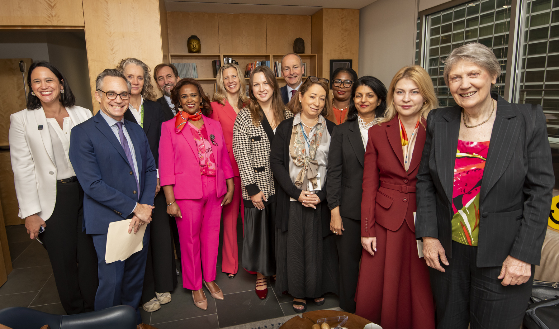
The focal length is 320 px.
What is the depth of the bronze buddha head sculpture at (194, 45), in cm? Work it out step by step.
Edges: (193, 35), (193, 53)
Physical span ≈ 33.1 cm
Span in the image = 53 - 35 = 18 px
Distance from the camera = focal length × physical span / span in the image = 320 × 33.1 / 18 = 588.4 cm
